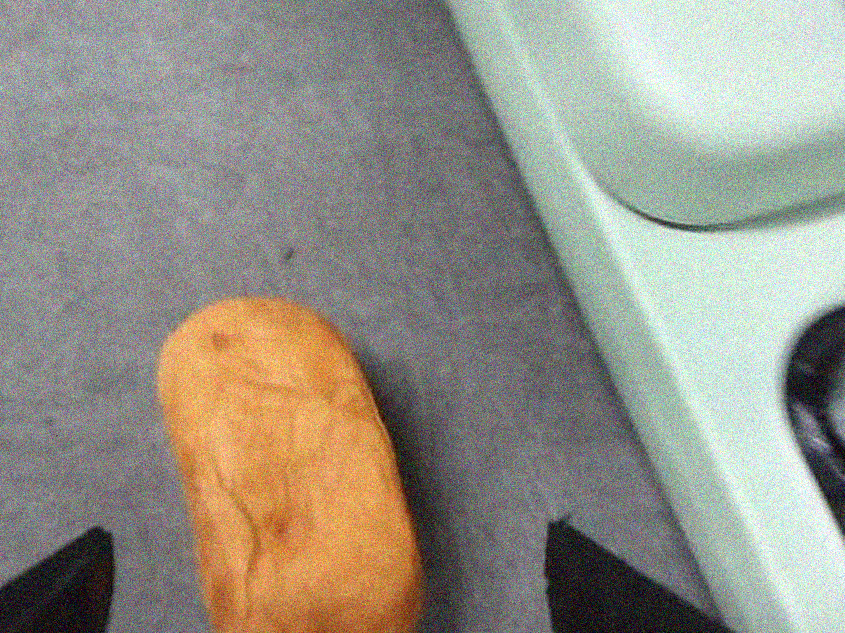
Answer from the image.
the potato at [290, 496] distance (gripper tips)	5.2cm
